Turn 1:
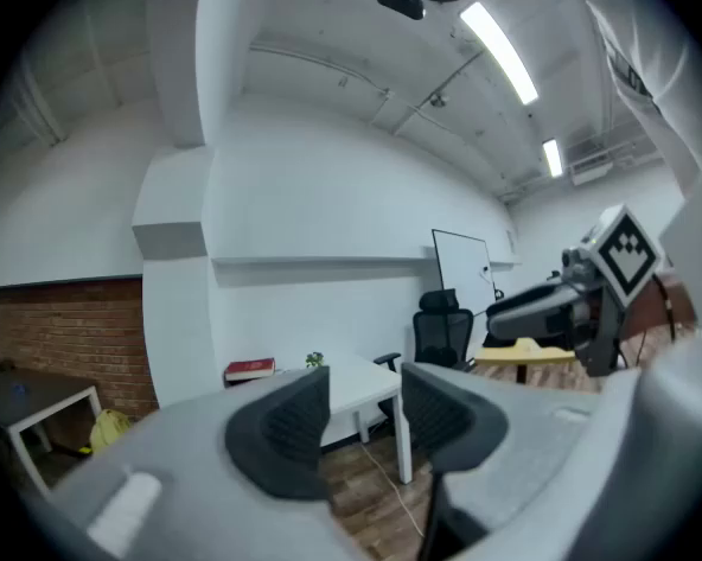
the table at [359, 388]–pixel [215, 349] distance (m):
0.7
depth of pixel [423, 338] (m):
1.3
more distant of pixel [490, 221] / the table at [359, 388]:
pixel [490, 221]
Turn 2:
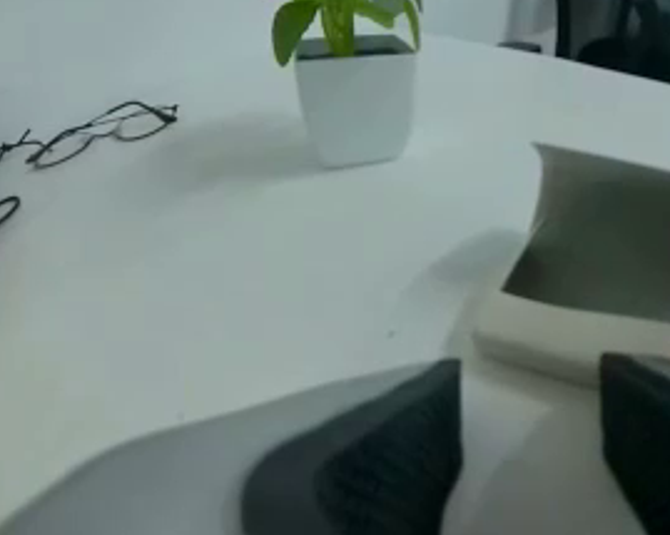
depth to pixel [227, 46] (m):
0.4
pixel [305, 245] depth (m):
0.2
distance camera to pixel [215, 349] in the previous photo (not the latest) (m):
0.8
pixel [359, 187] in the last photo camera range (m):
0.2
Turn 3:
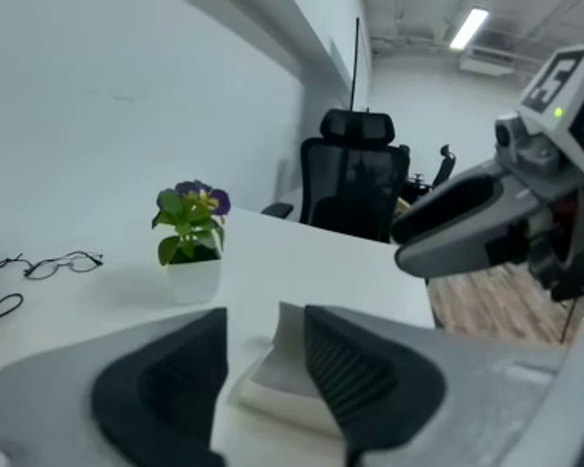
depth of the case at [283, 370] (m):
0.2
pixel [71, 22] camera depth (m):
0.2
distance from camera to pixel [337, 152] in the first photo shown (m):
1.3
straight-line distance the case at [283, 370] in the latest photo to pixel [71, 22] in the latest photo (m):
0.6
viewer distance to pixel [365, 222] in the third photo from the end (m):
1.3
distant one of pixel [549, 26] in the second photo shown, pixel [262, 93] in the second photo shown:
pixel [549, 26] in the second photo shown
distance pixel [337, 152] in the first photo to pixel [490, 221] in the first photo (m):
2.7
